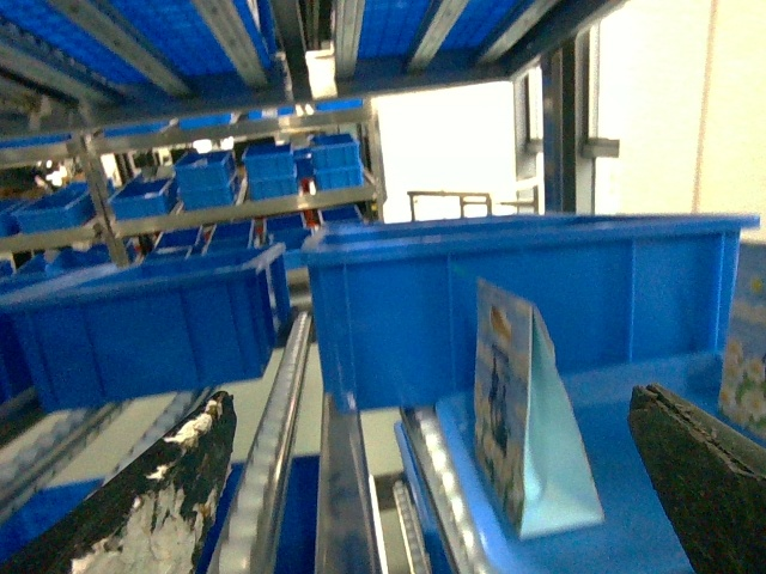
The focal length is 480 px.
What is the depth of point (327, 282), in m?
0.449
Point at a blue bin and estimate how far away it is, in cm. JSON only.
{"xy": [626, 289], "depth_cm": 49.6}
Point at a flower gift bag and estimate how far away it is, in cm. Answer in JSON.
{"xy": [530, 449], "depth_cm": 29.4}
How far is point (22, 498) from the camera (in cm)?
52.0
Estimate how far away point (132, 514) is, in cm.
6.6
